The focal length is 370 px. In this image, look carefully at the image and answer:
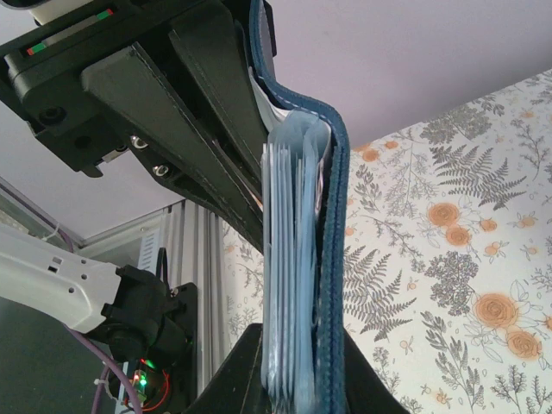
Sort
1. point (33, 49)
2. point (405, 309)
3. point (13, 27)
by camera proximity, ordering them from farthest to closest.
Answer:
point (13, 27) → point (405, 309) → point (33, 49)

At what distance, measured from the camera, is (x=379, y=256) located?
48.8cm

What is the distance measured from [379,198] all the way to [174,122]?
0.477 m

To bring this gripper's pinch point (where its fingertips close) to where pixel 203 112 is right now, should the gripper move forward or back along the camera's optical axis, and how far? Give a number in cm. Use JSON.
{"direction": "forward", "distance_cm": 2.8}

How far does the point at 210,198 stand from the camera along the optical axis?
5.63 inches

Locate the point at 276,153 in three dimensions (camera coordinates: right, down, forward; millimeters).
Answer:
(0, -11, 78)

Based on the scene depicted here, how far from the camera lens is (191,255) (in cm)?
62.7

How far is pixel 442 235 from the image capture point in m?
0.472

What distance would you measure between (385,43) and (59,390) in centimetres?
71.2

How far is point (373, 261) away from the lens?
486 millimetres

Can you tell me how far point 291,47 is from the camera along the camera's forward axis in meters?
0.562

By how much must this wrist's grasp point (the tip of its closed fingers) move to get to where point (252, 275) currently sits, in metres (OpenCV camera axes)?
(-0.041, 0.067, 0.457)

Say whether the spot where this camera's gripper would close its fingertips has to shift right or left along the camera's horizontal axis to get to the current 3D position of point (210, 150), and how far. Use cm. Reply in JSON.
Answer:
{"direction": "left", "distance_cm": 2.6}

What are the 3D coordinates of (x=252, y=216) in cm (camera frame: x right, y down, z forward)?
(-0.7, 0.3, 11.9)

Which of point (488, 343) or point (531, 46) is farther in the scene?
point (531, 46)

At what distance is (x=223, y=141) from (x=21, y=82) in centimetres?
6.2

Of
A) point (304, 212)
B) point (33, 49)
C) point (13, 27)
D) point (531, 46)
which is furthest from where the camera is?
point (531, 46)

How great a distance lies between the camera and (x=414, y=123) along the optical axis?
0.682 metres

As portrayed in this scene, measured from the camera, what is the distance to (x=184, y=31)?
118 millimetres

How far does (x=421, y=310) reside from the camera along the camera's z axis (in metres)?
0.418

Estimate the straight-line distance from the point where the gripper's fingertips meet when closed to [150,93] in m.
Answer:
0.084

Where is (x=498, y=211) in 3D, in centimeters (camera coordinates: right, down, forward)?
(28.6, 0.6, 46.1)

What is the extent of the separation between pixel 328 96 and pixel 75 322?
486 mm

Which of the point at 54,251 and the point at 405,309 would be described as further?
the point at 405,309

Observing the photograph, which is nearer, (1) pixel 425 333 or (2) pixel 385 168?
(1) pixel 425 333

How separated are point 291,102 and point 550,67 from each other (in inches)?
30.22

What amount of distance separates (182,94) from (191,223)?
0.576 meters
